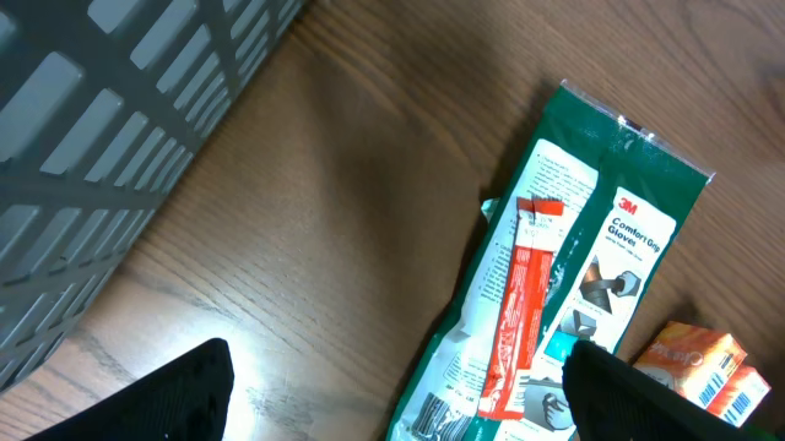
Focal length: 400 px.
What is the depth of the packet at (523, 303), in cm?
27.6
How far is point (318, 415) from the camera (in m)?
0.27
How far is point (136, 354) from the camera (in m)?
0.25
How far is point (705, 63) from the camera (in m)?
0.36
